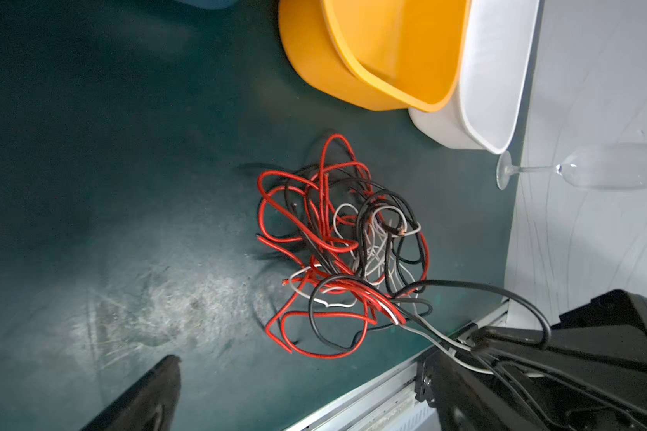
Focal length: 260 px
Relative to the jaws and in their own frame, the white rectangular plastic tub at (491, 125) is 24.7 cm right, 4.4 cm up and 30.1 cm forward.
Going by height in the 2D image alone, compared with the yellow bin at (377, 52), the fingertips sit lower.
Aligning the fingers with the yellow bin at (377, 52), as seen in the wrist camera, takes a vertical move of 11.4 cm up.
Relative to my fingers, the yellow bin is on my right.
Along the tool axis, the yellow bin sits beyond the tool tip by 23.4 cm.
